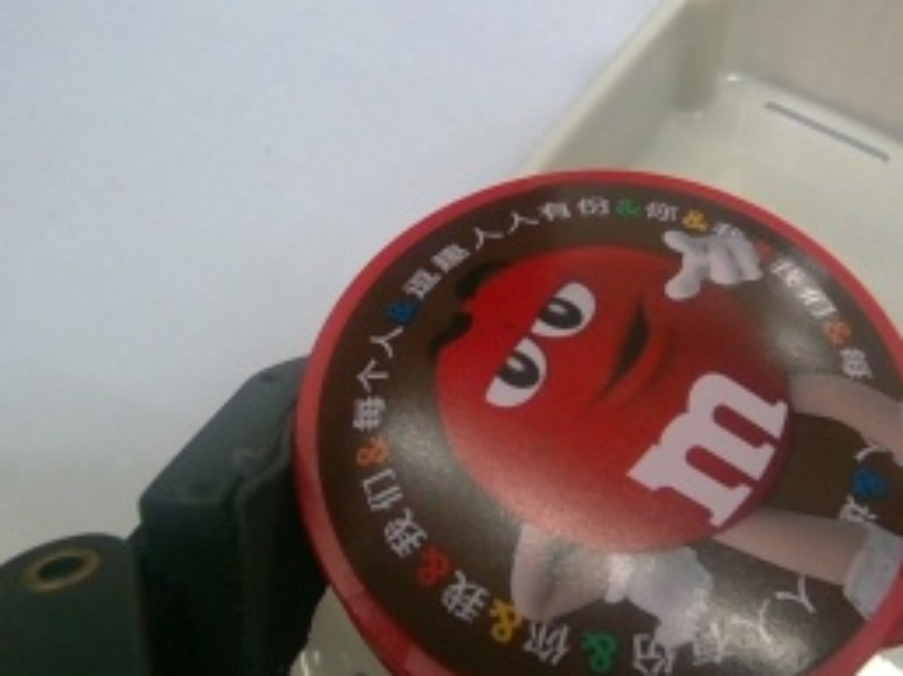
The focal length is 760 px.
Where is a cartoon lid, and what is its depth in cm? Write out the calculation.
Position in the image: (617, 464)
Opposite edges: (355, 616), (875, 313)
Span in the image = sqrt((875 - 355)**2 + (616 - 313)**2) = 602 px
Actual span ~ 6.3 cm
Distance = focal length * actual span / span in the image = 760 * 6.3 / 602 = 8.0 cm
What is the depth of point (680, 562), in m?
0.071
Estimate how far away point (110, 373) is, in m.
0.183
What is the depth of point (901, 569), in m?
0.071
